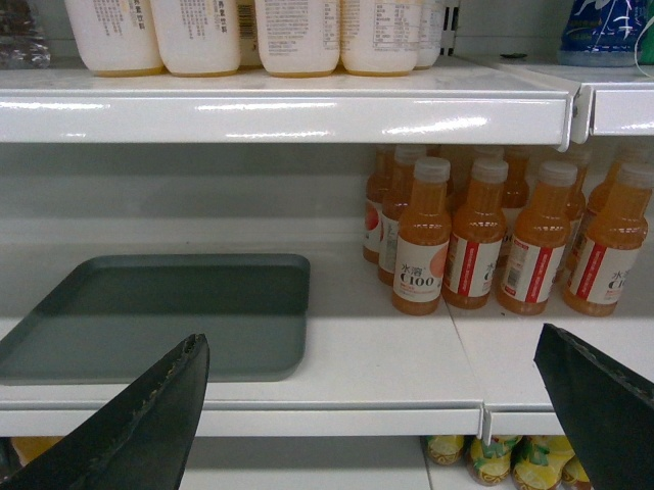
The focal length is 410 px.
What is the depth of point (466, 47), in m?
0.58
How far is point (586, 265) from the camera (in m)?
0.50
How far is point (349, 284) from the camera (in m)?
0.58
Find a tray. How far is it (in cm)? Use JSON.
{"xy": [225, 319], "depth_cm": 51.0}
